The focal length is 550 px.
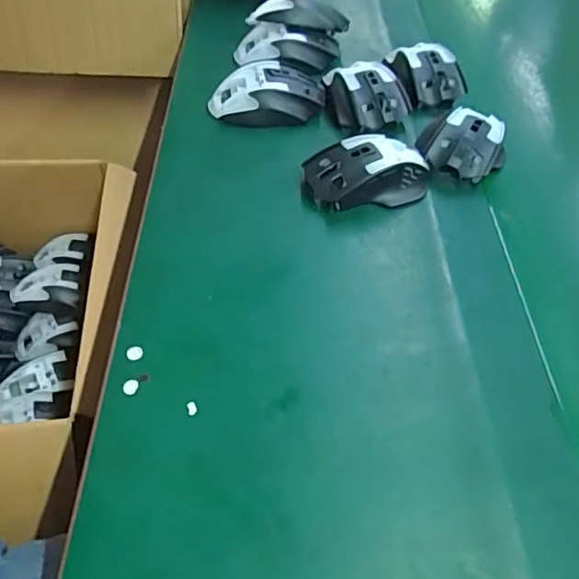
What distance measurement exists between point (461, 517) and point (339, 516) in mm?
70

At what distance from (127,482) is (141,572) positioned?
0.051 meters

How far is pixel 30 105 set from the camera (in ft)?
2.697

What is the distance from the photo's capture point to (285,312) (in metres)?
0.400

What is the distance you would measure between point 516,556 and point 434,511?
0.048 m

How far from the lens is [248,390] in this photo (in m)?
0.361

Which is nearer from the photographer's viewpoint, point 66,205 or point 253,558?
point 253,558

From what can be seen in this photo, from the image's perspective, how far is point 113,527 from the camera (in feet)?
1.008

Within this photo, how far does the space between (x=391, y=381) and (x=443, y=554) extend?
0.109m

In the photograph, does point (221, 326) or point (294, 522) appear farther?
point (221, 326)

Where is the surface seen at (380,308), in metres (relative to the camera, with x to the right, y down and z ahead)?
(0.068, 0.014, 0.406)

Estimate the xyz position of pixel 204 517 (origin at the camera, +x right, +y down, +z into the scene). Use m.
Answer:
(-0.048, 0.129, 0.311)

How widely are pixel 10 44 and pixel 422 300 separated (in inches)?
23.92

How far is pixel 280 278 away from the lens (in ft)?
1.392

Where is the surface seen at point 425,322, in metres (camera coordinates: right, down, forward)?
(0.098, 0.024, 0.398)

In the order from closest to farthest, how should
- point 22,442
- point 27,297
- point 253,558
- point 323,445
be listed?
point 253,558 < point 323,445 < point 22,442 < point 27,297

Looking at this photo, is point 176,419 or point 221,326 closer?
point 176,419

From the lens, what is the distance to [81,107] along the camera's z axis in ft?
2.678

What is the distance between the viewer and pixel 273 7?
0.598 metres

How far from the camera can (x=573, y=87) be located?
110.1 centimetres

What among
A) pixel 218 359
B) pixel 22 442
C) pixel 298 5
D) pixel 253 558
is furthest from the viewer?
pixel 298 5

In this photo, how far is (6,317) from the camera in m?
0.650

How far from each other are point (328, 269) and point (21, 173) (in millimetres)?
463
